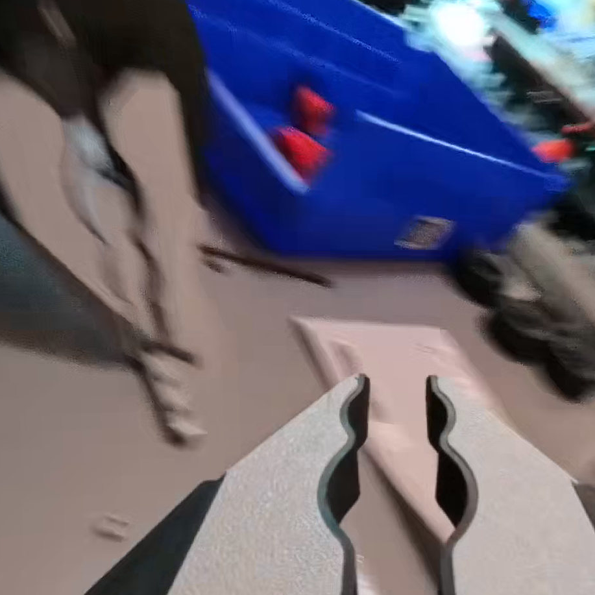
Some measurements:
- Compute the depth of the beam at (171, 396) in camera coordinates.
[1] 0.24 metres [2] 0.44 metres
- 1
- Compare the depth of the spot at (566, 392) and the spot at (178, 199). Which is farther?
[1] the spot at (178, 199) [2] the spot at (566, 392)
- 2
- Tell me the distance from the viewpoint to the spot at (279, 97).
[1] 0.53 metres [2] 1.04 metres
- 1
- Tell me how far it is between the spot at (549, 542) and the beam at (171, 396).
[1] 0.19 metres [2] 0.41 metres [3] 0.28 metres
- 1
